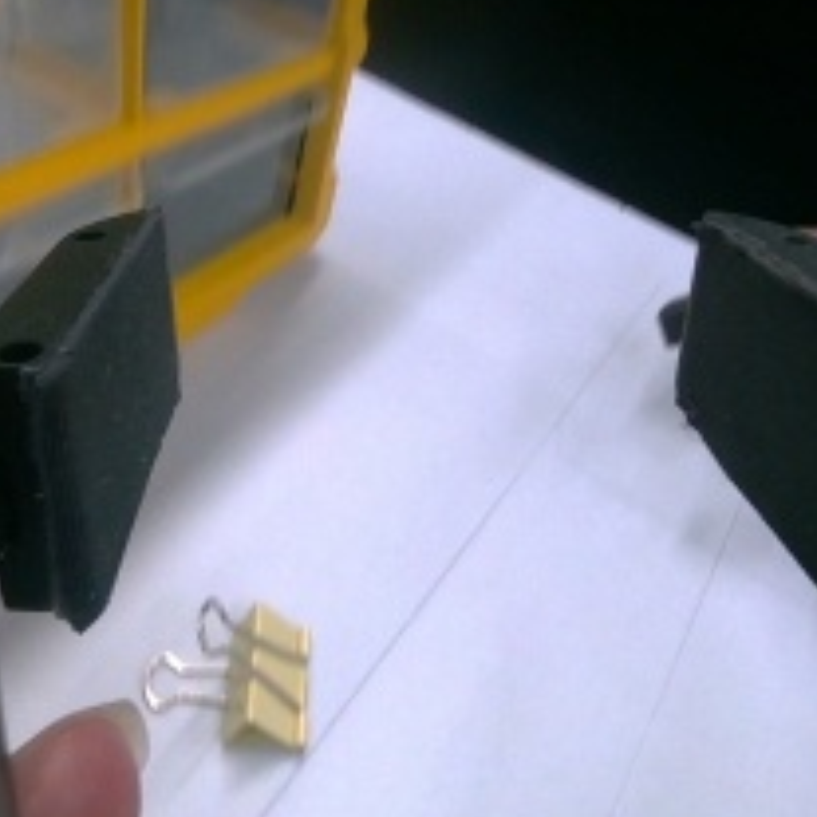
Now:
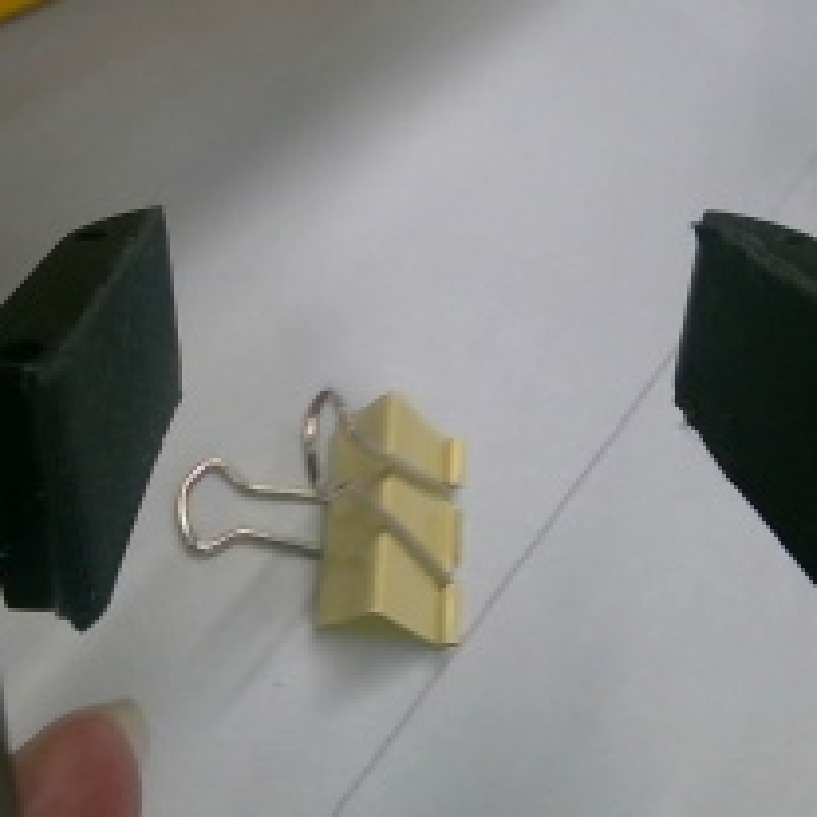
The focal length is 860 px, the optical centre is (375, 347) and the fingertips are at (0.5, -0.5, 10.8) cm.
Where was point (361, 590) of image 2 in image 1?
[240, 711]
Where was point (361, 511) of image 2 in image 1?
[240, 668]
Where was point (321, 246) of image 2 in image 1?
[222, 521]
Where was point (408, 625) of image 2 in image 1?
[272, 731]
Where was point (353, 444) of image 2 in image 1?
[234, 631]
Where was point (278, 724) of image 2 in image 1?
[203, 802]
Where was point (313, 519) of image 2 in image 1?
[221, 686]
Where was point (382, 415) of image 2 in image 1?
[252, 614]
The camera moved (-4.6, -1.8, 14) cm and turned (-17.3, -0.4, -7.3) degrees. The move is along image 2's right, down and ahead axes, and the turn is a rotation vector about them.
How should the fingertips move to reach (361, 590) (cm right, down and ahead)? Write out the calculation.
In image 1: (240, 711)
Lens distortion: small
Without the rotation = (240, 711) rotated by (17.3, 0.4, 7.3) degrees = (230, 415)
Shift in y = 415 - 590 = -175 px
Pixels from centre = 415 - 347 = 68 px
Depth = (focal length * move down - pixels from centre * move ahead) / shift = (860 * (-1.8) - 68 * 14) / (-175) = (-1548 - 952) / (-175) = -2500 / (-175) = 14.3 cm
Right of the camera = (x - centre x) * depth / focal length = (361 - 375) * 14.3 / 860 = -0.2 cm
Down from the camera = (y - centre y) * depth / focal length = (590 - 347) * 14.3 / 860 = 4.0 cm
From the fingertips = (right, down, depth) - fingertips = (-0.2, 4.0, 14.3) - (0.5, -0.5, 10.8) = (-0.7, 4.5, 3.5) cm
Would the fingertips close on that exact spot? no
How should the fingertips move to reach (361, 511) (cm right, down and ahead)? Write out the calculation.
In image 1: (240, 668)
Lens distortion: small
Without the rotation = (240, 668) rotated by (17.3, 0.4, 7.3) degrees = (233, 377)
Shift in y = 377 - 511 = -134 px
Pixels from centre = 377 - 347 = 30 px
Depth = (focal length * move down - pixels from centre * move ahead) / shift = (860 * (-1.8) - 30 * 14) / (-134) = (-1548 - 420) / (-134) = -1968 / (-134) = 14.7 cm
Right of the camera = (x - centre x) * depth / focal length = (361 - 375) * 14.7 / 860 = -0.2 cm
Down from the camera = (y - centre y) * depth / focal length = (511 - 347) * 14.7 / 860 = 2.8 cm
From the fingertips = (right, down, depth) - fingertips = (-0.2, 2.8, 14.7) - (0.5, -0.5, 10.8) = (-0.7, 3.3, 3.9) cm
Would the fingertips close on that exact spot? no
